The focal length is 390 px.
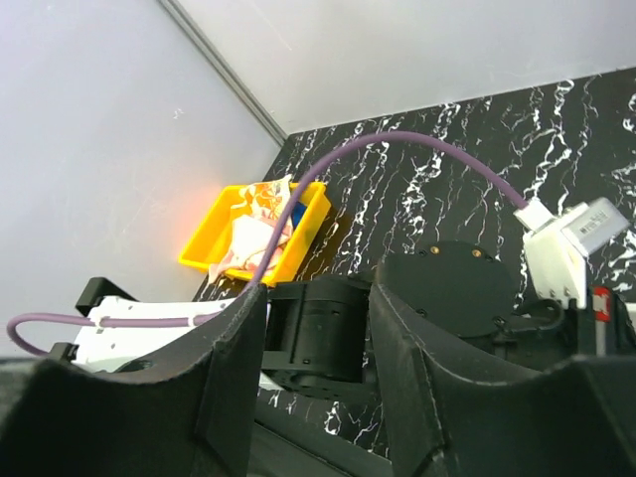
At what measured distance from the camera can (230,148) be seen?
3.528 feet

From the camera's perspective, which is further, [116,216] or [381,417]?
[116,216]

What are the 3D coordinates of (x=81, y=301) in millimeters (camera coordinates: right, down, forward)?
(-210, 51, 338)

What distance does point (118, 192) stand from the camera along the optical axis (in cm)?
87.1

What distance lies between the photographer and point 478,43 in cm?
71.1

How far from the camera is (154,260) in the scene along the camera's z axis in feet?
3.095

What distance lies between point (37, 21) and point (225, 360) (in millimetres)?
952

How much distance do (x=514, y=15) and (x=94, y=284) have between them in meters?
0.736

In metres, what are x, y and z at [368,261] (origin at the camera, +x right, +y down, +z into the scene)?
(0.084, 0.035, 0.713)

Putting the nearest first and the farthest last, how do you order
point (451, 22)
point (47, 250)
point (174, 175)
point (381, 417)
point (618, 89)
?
point (381, 417) < point (618, 89) < point (451, 22) < point (47, 250) < point (174, 175)

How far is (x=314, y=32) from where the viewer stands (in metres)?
0.830

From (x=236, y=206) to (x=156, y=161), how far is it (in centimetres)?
22.6

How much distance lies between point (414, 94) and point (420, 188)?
26.1 centimetres

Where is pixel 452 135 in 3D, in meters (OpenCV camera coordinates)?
(0.263, -0.216, 0.782)

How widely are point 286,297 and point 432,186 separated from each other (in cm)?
53.1

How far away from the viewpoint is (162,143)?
0.937m

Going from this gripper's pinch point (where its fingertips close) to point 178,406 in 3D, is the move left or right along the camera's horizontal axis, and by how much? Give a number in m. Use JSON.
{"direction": "left", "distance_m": 0.020}

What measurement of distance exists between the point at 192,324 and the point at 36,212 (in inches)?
26.43

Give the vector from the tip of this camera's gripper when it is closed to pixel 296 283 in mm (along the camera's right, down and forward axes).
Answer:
(-17, 10, 132)

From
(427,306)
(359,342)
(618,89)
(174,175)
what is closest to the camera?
(427,306)

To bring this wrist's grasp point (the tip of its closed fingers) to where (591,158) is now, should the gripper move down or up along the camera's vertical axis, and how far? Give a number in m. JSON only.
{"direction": "up", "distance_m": 0.148}

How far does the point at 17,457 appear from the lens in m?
0.033

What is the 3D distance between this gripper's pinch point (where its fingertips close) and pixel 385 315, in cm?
3.8

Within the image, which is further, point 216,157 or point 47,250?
point 216,157

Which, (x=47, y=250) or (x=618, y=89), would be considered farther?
(x=47, y=250)

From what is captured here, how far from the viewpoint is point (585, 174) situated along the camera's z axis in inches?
22.63

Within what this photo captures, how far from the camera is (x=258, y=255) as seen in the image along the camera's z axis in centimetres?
81.3
